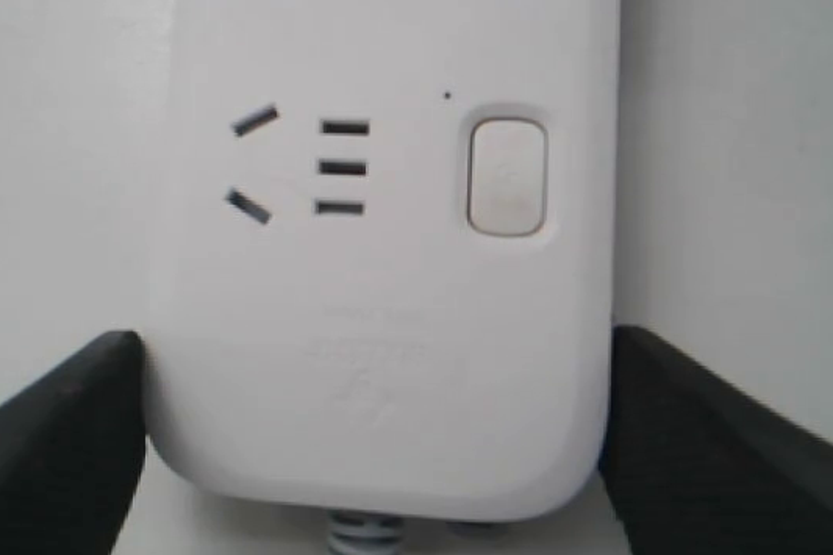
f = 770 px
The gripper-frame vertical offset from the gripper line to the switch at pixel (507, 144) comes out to 4.1 cm up.
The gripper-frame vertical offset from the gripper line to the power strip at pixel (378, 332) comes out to 1.7 cm up.
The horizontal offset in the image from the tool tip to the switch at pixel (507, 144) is 1.9 cm to the right.
